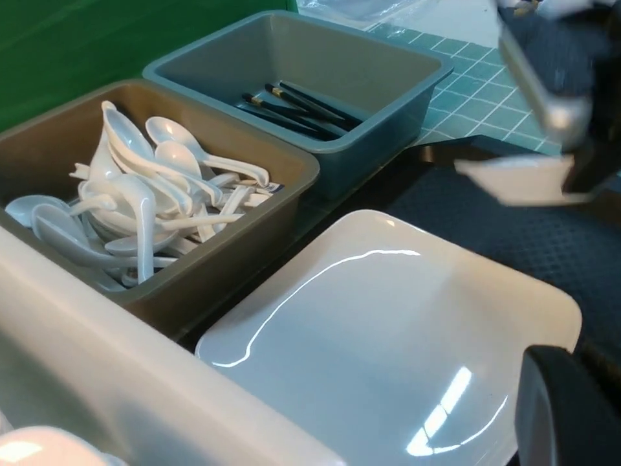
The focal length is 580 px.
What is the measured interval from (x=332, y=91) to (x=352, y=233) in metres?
0.294

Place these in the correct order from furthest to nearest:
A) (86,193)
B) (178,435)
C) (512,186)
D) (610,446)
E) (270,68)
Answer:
(270,68) → (86,193) → (512,186) → (178,435) → (610,446)

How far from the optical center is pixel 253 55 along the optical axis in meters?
0.791

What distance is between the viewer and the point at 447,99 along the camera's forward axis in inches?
30.01

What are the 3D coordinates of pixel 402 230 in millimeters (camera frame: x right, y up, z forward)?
(86, 3, 544)

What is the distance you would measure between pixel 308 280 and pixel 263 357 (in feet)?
0.292

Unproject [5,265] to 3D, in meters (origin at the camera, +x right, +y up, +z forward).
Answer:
(-0.186, -0.020, 0.369)

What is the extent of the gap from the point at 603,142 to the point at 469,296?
18.6 centimetres

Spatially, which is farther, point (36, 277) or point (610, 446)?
point (36, 277)

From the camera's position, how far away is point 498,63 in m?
0.827

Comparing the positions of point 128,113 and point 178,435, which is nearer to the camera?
point 178,435

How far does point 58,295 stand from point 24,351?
138mm

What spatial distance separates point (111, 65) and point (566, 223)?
1.736 ft

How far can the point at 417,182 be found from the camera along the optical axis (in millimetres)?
635

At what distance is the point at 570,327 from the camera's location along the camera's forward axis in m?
0.443

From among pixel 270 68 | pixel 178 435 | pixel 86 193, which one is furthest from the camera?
pixel 270 68

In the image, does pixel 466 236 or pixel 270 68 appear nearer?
pixel 466 236

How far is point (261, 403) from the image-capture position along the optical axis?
0.283 m

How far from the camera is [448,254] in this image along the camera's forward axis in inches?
20.45

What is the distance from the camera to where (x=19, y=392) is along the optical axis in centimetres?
46.0

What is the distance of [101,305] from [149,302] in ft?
0.294

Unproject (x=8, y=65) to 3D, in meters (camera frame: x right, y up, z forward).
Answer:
(-0.301, 0.168, 0.605)

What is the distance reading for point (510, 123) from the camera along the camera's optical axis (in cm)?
70.6
